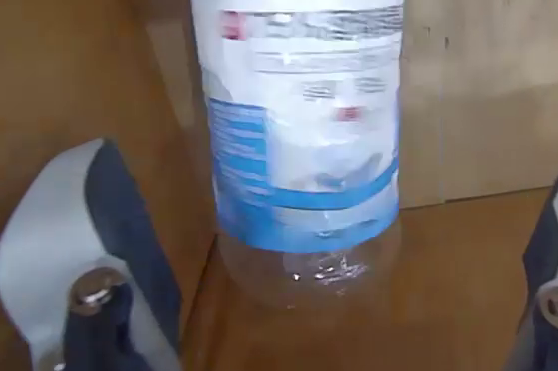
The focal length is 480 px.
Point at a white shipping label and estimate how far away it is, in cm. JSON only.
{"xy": [299, 16], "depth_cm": 12.9}
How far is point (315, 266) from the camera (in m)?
0.163
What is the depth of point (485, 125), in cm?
22.0
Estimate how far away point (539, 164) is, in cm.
23.1
